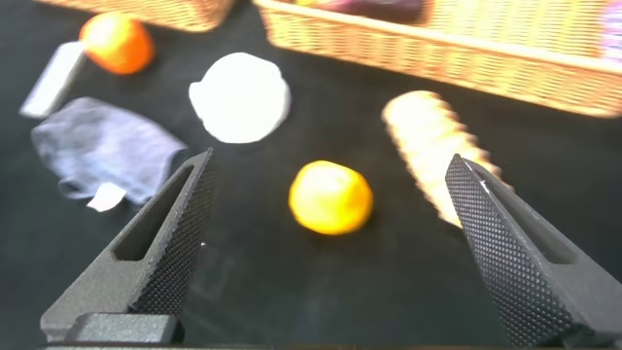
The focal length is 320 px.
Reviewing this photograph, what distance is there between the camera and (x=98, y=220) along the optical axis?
1.247 ft

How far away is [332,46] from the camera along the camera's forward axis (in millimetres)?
373

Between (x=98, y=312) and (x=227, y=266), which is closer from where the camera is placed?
(x=98, y=312)

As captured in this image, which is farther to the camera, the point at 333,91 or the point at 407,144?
the point at 333,91

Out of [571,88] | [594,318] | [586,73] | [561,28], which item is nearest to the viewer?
[594,318]

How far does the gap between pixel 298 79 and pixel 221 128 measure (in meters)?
0.114

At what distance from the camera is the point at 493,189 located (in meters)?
0.101

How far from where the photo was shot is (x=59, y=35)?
0.517 meters

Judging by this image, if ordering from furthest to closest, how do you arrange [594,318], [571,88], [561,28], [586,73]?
[561,28], [571,88], [586,73], [594,318]

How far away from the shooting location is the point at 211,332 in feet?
1.019

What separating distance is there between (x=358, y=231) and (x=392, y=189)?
56mm

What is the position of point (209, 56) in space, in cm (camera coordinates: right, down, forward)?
(-13.7, -16.7, 43.4)

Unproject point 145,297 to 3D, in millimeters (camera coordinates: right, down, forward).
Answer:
(-37, 27, 71)

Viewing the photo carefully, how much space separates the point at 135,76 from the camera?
44.9 cm

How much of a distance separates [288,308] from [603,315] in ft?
0.889

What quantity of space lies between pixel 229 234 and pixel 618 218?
369mm

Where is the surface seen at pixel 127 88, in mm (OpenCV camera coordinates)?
(-257, -127, 444)

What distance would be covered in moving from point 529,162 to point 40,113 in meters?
0.629

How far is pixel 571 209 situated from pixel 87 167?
525 mm

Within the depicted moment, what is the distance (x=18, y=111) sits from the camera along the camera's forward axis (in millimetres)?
471

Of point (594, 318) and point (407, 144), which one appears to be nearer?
point (594, 318)

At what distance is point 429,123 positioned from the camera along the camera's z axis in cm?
30.5

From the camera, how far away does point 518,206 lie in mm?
93
